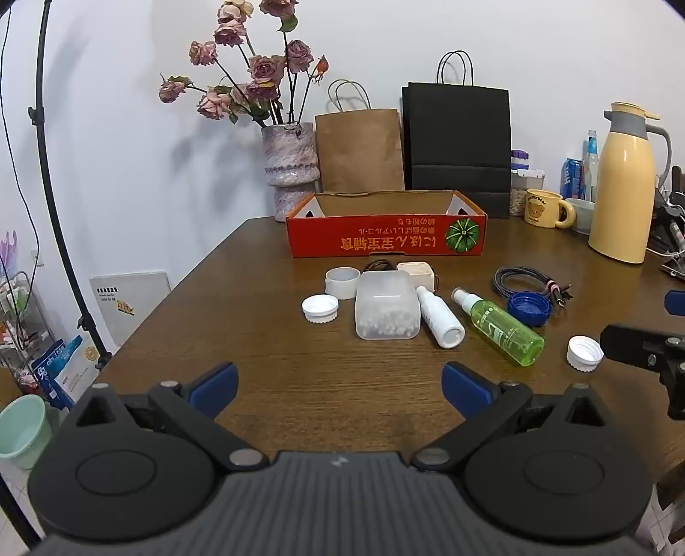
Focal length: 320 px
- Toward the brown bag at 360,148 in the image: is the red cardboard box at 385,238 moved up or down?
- up
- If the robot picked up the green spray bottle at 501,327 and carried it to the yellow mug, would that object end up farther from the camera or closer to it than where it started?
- farther
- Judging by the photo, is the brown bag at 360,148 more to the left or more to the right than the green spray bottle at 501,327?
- left
